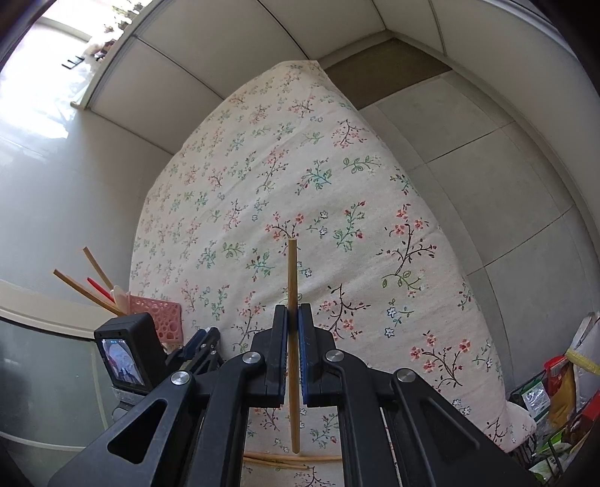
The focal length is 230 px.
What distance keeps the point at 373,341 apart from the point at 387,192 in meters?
0.14

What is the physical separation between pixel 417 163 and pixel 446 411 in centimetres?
61.7

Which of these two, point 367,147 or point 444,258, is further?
point 367,147

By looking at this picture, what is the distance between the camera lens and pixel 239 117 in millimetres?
411

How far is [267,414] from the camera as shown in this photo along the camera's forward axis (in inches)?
8.86

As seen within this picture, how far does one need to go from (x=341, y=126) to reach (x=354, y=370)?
29.0 centimetres

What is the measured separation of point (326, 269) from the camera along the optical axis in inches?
9.15

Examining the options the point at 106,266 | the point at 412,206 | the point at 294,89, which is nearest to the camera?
the point at 412,206

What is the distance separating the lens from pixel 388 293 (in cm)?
19.3

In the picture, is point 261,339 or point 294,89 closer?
point 261,339

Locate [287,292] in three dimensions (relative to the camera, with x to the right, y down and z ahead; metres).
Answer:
(-0.007, 0.043, 0.251)

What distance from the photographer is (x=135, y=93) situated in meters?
0.62

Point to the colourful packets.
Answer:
(555, 390)

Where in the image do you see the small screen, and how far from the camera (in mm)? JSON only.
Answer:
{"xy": [122, 362], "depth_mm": 140}

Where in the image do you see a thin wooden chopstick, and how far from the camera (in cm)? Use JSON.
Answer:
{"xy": [293, 285], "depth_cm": 13.2}

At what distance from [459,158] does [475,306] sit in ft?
1.62

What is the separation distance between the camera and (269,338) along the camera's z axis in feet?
0.30

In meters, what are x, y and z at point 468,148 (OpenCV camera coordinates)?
(0.466, -0.280, 0.431)

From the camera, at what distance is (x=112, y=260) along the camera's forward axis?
57.5cm

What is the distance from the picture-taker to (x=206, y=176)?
420mm
